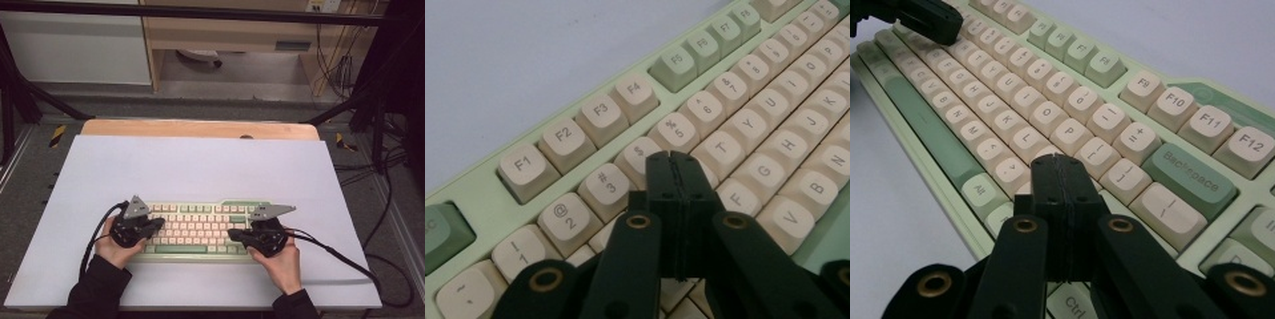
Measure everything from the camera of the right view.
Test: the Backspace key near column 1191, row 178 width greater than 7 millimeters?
Yes
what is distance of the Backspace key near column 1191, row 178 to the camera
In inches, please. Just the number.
4.9
